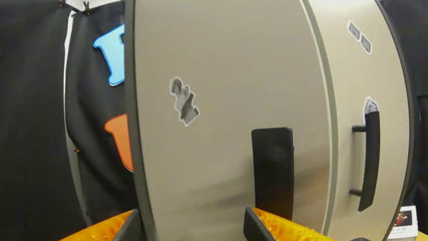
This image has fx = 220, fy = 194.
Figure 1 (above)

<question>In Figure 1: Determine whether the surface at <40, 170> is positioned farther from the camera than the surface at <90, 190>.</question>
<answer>No.</answer>
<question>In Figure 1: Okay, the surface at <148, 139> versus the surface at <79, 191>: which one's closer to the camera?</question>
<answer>The surface at <148, 139>.</answer>
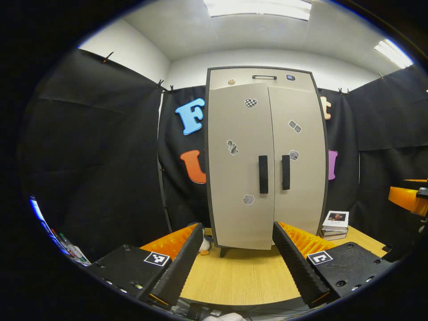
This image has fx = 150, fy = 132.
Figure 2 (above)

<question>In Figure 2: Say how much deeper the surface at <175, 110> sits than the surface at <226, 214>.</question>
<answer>62.8 cm.</answer>
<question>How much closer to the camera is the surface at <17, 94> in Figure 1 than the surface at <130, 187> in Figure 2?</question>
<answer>29.3 cm.</answer>
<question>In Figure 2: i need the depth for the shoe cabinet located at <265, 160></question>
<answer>42.2 cm.</answer>
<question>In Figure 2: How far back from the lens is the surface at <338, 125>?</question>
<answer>80.9 cm.</answer>
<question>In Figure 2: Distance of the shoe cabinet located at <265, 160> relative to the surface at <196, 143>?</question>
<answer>77.5 cm.</answer>
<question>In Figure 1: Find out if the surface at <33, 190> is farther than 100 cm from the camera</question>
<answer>No.</answer>
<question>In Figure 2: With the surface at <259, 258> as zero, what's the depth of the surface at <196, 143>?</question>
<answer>60.1 cm.</answer>
